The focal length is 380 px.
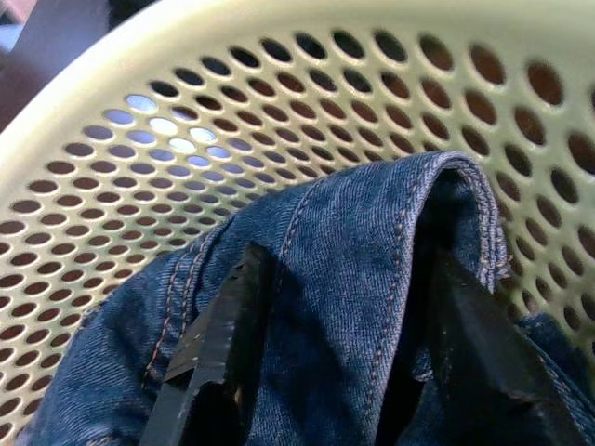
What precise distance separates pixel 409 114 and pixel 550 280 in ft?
0.19

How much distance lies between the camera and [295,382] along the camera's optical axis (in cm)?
9.6

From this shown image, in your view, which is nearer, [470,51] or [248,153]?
[470,51]

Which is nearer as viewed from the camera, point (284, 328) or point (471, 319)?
point (471, 319)

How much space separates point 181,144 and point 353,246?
74 millimetres

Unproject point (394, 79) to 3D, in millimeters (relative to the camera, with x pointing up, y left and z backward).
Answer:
(38, -25, -101)

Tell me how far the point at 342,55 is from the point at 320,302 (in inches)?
2.56

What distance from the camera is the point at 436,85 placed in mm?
94

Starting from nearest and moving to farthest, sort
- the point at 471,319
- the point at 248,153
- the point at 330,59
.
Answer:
the point at 471,319
the point at 330,59
the point at 248,153

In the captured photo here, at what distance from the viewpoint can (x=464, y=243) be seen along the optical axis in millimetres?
100

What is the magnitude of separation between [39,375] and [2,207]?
7.5 centimetres

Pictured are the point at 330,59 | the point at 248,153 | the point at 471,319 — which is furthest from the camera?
the point at 248,153

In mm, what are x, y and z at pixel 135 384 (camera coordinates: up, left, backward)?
(-46, 47, -107)

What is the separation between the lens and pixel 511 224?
0.10 meters

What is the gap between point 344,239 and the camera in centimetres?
9.5

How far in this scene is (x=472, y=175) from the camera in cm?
9.4

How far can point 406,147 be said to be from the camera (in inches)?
4.73

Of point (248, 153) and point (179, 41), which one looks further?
point (248, 153)

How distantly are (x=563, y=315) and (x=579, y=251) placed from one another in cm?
1.8

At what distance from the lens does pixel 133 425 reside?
9.6cm

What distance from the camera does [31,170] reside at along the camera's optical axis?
0.12 metres

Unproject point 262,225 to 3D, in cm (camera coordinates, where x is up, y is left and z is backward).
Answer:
(-0.1, 1.1, -11.5)
